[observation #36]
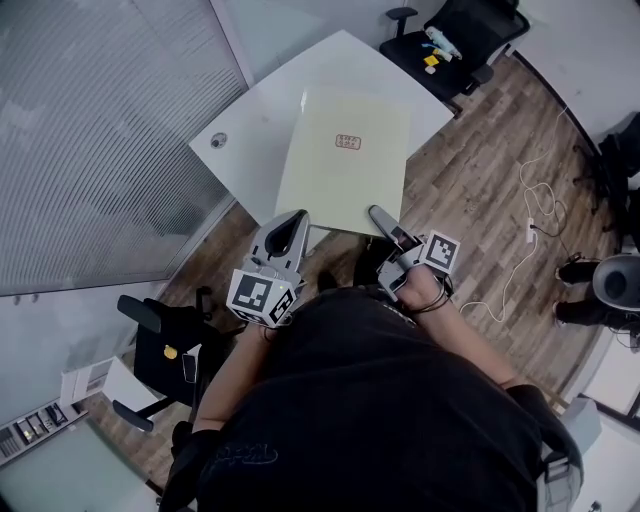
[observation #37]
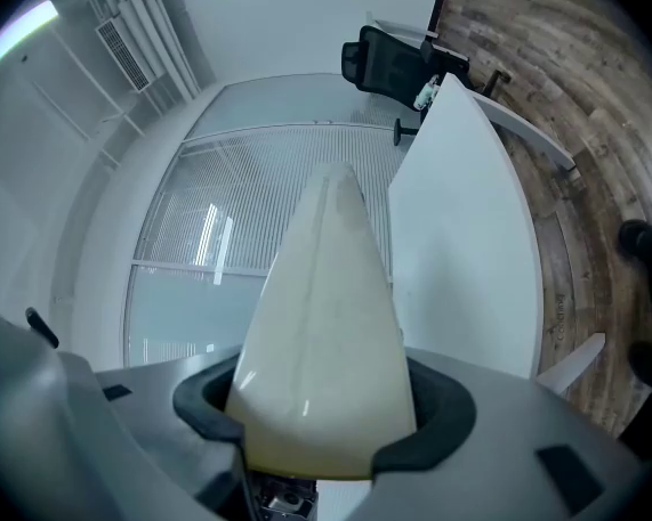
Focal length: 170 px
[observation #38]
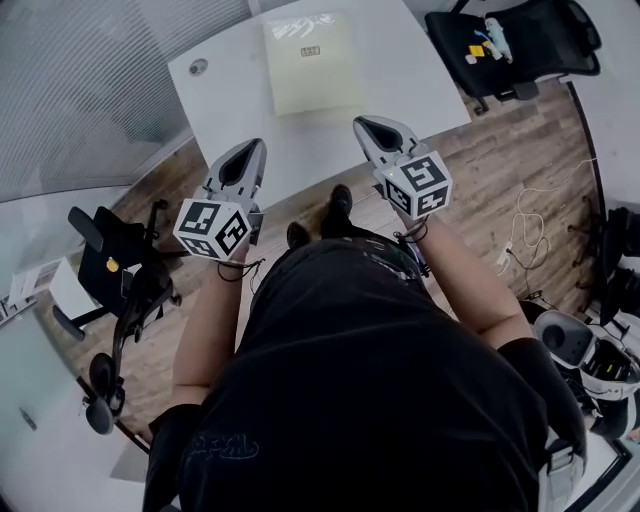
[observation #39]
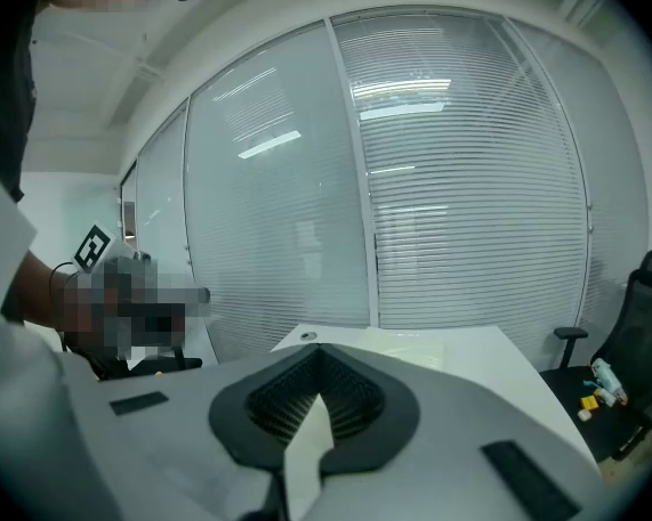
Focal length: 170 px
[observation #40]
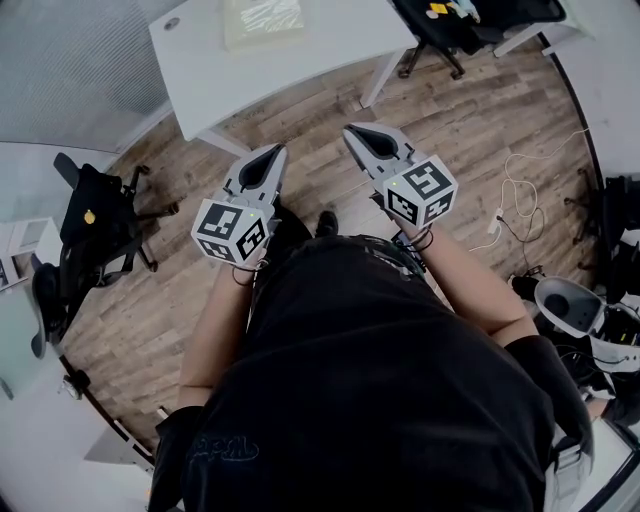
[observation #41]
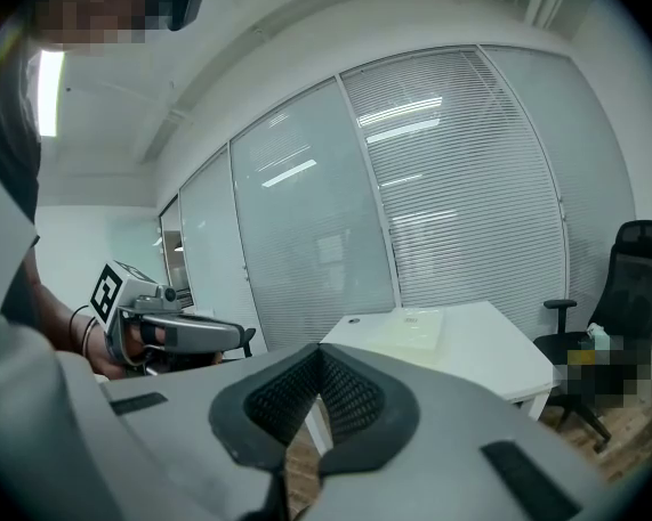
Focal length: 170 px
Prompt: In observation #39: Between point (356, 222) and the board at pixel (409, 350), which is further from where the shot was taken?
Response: point (356, 222)

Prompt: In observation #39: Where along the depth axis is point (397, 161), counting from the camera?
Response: 0.53 meters

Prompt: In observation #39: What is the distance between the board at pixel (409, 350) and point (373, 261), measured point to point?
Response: 0.31 meters

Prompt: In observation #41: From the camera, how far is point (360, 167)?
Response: 0.89 meters

